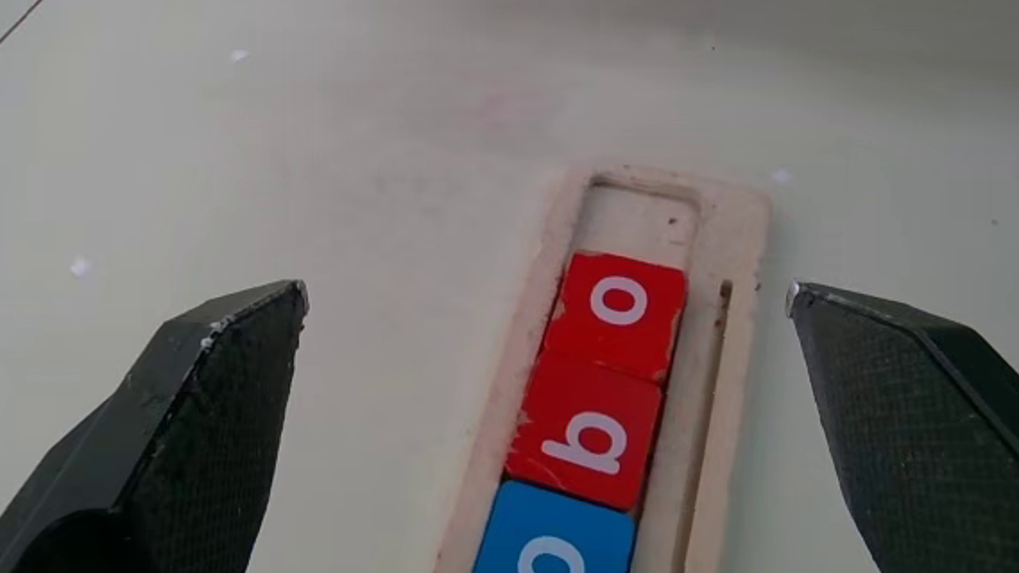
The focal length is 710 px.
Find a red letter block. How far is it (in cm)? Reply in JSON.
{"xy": [618, 305], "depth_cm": 17.8}
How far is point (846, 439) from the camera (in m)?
0.09
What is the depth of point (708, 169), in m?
0.21
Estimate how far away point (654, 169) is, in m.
0.20
